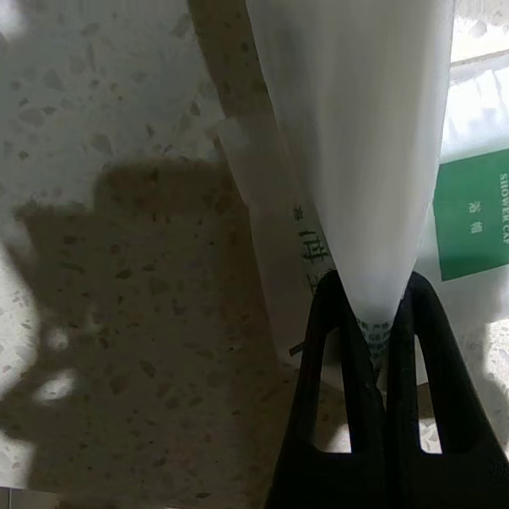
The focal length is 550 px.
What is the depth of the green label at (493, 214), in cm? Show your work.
Actual size ≈ 2.9 cm
Edges: (479, 156), (505, 264)
Size in pixels = sqrt((505 - 479)^2 + (264 - 156)^2) = 111 px
Depth = focal length * actual size / size in pixels = 550 * 2.9 / 111 = 14.4 cm
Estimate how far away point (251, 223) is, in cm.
13.9
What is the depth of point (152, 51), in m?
0.123
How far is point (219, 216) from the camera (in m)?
0.138
